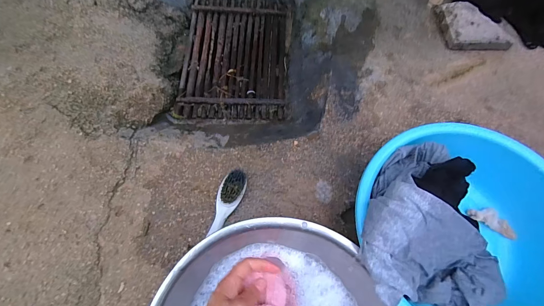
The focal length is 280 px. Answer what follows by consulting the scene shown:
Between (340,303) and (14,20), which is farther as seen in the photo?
(14,20)

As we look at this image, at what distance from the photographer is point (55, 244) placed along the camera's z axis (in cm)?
50.3

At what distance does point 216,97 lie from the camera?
722 mm

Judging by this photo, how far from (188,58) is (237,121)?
235mm

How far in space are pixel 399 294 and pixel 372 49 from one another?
0.567 meters

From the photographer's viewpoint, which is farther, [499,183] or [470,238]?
[499,183]

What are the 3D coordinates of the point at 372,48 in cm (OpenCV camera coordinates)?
(25.7, -27.0, 71.5)

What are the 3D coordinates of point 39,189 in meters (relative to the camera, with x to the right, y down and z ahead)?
(-0.443, 0.068, 0.529)

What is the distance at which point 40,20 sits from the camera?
69.4 cm

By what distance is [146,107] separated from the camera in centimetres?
67.0

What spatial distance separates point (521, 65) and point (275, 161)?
0.667 metres

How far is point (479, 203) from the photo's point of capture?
0.561 metres

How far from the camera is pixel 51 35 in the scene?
0.684 metres

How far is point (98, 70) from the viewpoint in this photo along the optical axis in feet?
2.199

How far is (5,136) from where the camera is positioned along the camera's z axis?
0.561 m

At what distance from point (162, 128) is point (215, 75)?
204 millimetres

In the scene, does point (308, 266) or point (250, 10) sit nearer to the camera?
point (308, 266)

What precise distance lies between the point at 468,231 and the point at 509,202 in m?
0.207

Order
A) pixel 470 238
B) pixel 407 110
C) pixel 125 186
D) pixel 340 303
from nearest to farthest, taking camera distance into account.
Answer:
pixel 470 238
pixel 340 303
pixel 125 186
pixel 407 110

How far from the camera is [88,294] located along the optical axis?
0.495 m

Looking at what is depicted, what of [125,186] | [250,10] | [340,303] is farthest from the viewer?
[250,10]

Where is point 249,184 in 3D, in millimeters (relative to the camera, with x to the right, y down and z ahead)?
(-48, 65, 593)

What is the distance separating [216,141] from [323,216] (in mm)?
286
